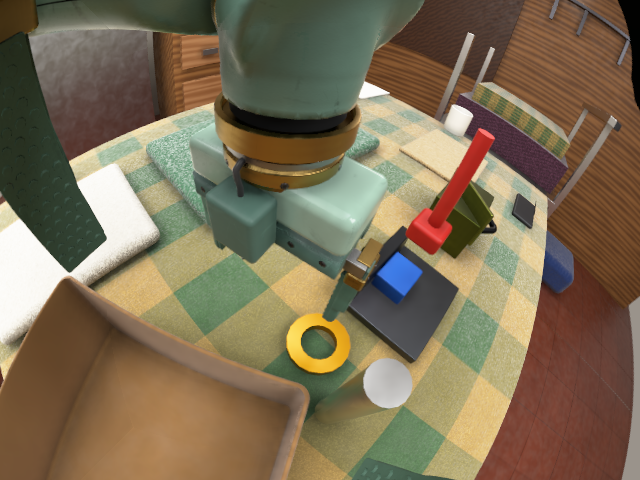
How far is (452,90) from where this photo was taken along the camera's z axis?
3.783 feet

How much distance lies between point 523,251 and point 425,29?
2.428m

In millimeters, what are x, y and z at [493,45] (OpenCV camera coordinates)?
(1451, -1627, 1589)

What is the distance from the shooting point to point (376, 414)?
0.936 ft

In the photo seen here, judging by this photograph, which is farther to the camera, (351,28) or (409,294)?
(409,294)

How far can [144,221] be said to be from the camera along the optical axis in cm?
37.2

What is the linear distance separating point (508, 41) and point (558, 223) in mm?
1705

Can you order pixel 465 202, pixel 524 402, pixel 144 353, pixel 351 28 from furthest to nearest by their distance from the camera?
1. pixel 524 402
2. pixel 465 202
3. pixel 144 353
4. pixel 351 28

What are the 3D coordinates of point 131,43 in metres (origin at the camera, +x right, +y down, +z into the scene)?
(-1.110, -1.157, 1.068)

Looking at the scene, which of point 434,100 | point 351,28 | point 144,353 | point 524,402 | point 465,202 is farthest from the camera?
point 434,100

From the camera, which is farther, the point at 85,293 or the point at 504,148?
the point at 504,148

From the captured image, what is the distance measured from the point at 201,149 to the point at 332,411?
0.738 ft

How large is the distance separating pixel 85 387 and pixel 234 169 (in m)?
0.349

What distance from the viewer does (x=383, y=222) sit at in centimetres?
50.5

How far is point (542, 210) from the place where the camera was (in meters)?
0.701

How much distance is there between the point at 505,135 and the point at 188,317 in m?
1.497

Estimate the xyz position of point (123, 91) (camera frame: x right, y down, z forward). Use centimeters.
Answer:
(-122.1, -92.2, 124.1)

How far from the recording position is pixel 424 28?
189.5 cm

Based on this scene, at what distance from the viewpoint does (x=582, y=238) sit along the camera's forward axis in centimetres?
179.9

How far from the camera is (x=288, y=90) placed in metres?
0.084

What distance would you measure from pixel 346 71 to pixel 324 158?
3.7cm

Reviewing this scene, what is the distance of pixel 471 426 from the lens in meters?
0.280

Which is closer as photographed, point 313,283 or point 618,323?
point 313,283
